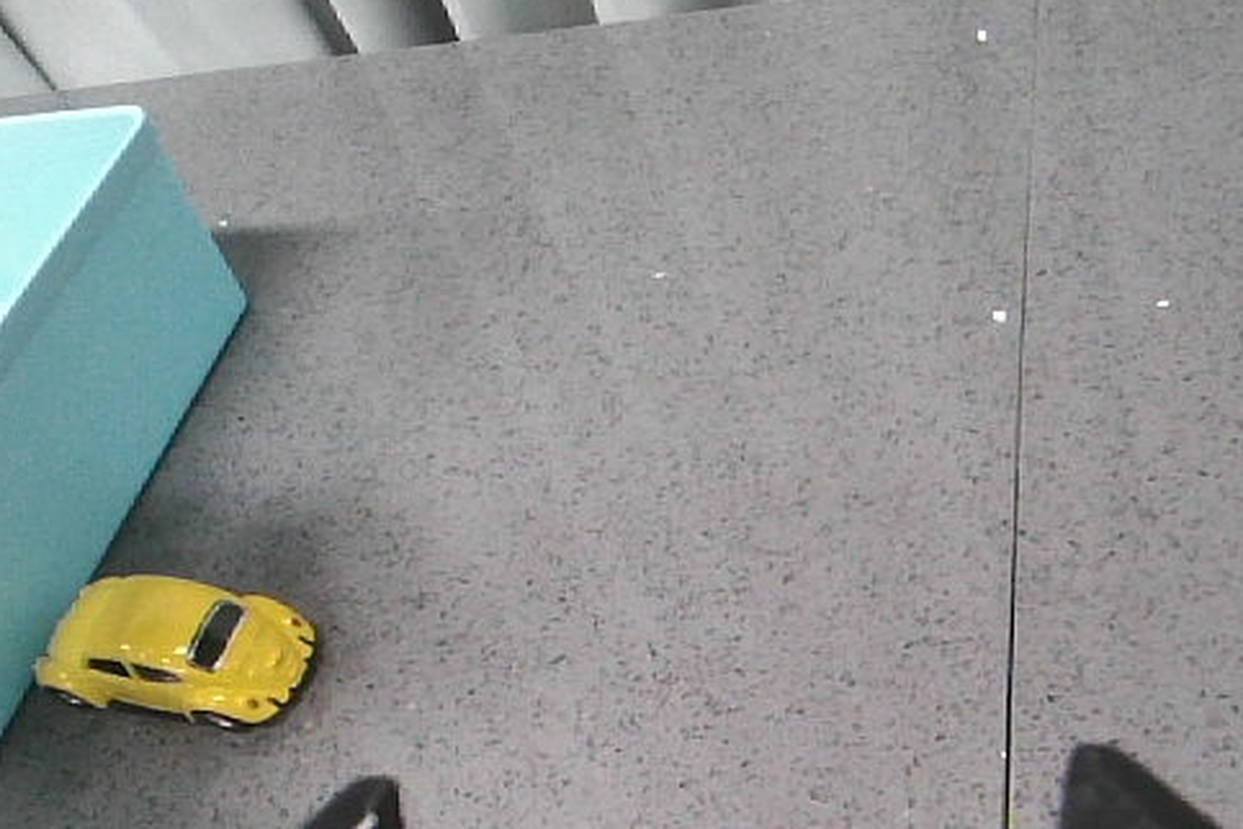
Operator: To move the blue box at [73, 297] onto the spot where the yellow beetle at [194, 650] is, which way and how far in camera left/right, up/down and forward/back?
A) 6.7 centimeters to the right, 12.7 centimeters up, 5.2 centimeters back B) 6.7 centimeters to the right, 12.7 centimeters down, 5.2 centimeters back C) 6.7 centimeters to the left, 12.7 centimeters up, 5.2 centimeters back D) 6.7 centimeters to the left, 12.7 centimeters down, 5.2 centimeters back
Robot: B) 6.7 centimeters to the right, 12.7 centimeters down, 5.2 centimeters back
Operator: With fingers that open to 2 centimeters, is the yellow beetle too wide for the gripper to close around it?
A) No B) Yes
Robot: B) Yes
